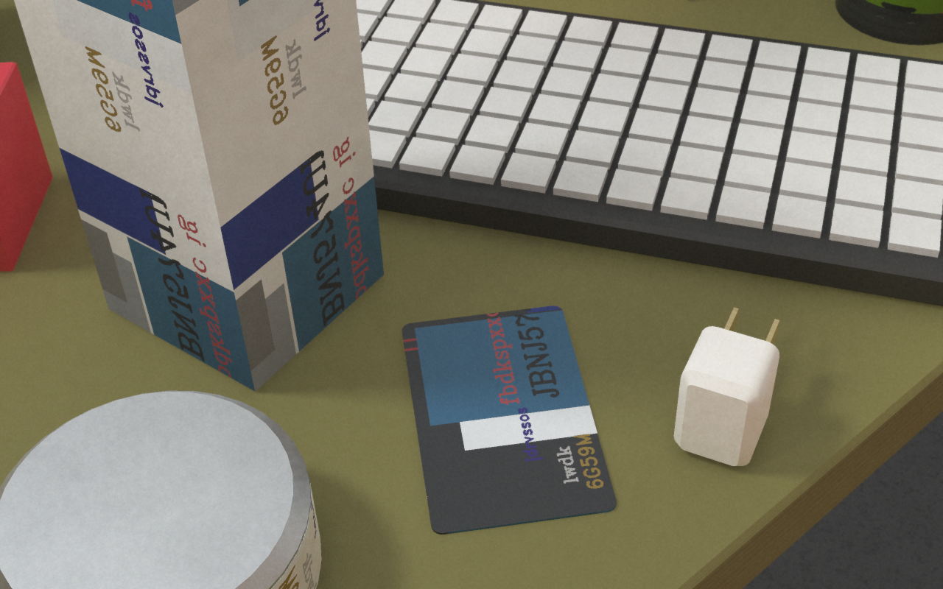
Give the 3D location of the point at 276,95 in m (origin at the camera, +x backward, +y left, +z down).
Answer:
(-0.365, 0.054, -0.055)

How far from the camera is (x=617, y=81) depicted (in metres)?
0.504

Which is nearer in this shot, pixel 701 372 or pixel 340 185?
pixel 701 372

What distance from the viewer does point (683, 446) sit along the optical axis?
38.8 cm

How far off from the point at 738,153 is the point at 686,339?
8.4 centimetres

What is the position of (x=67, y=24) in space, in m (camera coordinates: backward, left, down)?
(-0.352, 0.109, -0.073)

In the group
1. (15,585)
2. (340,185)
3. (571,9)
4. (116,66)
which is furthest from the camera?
(571,9)

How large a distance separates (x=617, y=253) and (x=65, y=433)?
0.197 meters

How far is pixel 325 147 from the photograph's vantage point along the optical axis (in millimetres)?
394

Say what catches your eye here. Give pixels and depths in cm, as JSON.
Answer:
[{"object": "charger", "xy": [726, 393], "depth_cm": 36.6}]

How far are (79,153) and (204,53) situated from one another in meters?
0.078

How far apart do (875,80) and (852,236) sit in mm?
95

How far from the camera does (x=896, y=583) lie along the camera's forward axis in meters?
1.420

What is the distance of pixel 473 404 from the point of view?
0.407 m

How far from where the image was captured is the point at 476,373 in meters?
0.417

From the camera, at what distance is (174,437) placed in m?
0.356

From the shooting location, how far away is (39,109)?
0.531 meters

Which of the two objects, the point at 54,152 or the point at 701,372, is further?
the point at 54,152
